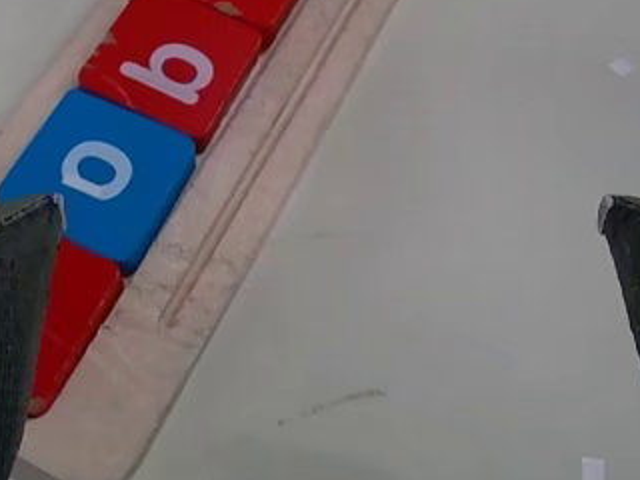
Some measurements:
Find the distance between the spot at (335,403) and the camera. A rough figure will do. ~15 cm
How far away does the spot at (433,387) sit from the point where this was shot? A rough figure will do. ~15 cm
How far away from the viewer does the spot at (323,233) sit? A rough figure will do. ~16 cm
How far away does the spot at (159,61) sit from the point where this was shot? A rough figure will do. ~16 cm
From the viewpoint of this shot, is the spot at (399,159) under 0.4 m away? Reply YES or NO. YES
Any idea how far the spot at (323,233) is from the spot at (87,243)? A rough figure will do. ~5 cm
